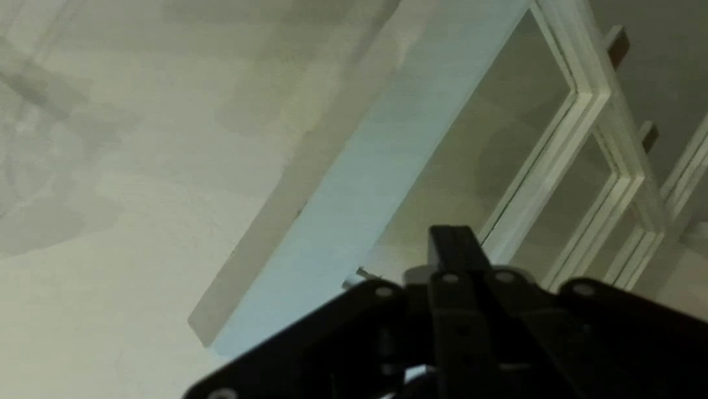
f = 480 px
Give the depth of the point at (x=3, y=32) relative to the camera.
Estimated at 55.8 cm.
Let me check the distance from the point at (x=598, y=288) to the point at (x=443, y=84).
approx 15.8 cm
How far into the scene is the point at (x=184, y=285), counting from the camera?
Estimated at 56.9 cm.
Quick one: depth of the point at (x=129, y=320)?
The point at (x=129, y=320) sits about 56.6 cm away.
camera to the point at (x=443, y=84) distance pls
Maybe 25.2 cm.
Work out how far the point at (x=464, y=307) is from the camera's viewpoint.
Its depth is about 11.1 cm.
